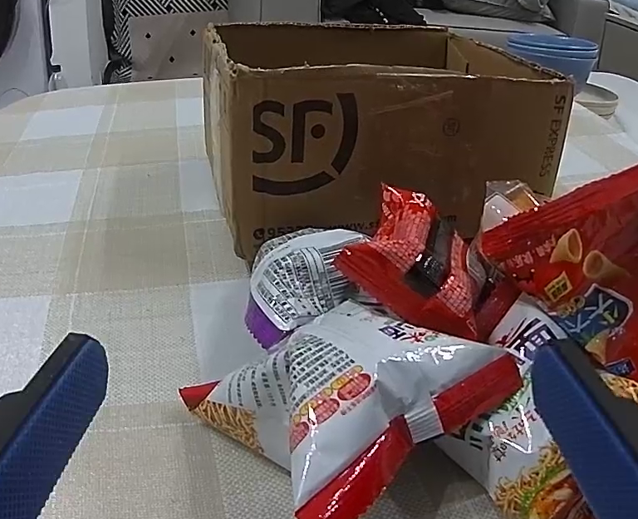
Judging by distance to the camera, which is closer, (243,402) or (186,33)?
(243,402)

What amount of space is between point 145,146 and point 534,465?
43.9 cm

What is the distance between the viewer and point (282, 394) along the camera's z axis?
200 millimetres

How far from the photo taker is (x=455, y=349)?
7.96 inches

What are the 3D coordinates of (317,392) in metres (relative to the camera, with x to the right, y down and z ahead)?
(0.000, 0.047, 0.175)

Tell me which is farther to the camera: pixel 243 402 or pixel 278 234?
pixel 278 234

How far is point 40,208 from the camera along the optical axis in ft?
1.25

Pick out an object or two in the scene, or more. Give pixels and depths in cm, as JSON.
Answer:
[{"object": "silver-and-red noodle-snack packet", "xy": [368, 418], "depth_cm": 17.0}, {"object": "SF Express cardboard box", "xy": [385, 135], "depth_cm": 29.9}, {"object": "checked tablecloth", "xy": [68, 219], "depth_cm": 37.0}]

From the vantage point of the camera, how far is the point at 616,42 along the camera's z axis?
156.9cm

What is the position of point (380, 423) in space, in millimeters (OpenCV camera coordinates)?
(21, 58, 173)

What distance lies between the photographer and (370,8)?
1.60 meters

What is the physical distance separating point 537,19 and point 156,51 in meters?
1.81

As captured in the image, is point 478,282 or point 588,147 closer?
point 478,282

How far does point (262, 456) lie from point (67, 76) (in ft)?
6.21

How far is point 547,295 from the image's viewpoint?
216 millimetres

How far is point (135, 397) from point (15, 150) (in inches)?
14.30

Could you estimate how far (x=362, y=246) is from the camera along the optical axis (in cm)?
22.4

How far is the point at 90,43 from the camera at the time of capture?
1706 millimetres
